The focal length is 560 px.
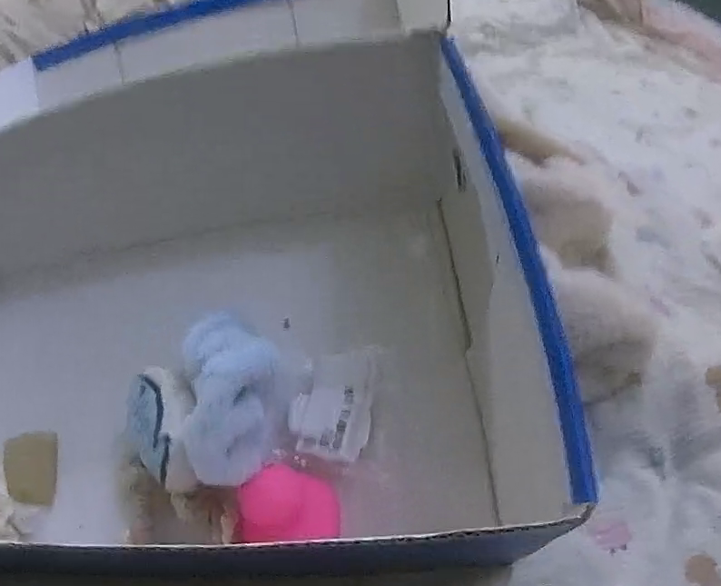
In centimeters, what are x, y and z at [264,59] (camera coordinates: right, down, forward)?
(-4.3, -12.0, 26.3)

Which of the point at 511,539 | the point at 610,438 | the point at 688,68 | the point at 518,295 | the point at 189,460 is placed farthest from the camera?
the point at 688,68

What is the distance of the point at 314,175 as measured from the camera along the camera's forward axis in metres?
0.326

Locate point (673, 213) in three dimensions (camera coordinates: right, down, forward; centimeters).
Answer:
(24.8, -7.8, 39.5)

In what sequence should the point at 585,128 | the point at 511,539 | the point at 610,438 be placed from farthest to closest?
the point at 585,128, the point at 610,438, the point at 511,539

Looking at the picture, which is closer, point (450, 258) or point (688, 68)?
point (450, 258)

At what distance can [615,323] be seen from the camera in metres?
0.258

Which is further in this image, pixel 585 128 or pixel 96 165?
pixel 585 128

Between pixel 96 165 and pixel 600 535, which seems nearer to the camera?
pixel 600 535

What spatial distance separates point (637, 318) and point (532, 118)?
34.8 cm

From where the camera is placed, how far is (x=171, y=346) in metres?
0.305

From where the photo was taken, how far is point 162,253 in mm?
352

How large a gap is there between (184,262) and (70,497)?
0.529ft

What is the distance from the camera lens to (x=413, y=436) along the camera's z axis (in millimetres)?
260

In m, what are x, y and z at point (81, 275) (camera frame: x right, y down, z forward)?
(-0.188, -0.020, 0.351)

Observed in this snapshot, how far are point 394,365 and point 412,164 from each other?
0.396 feet

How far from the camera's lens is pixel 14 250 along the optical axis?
33.8 centimetres

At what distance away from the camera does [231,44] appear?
0.460 meters

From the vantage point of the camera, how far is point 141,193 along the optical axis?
322 mm

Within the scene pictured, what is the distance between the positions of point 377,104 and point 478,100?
83 millimetres

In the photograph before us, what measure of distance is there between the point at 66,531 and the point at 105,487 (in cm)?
3.2

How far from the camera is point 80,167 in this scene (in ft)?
0.976

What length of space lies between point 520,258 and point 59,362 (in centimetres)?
27.6
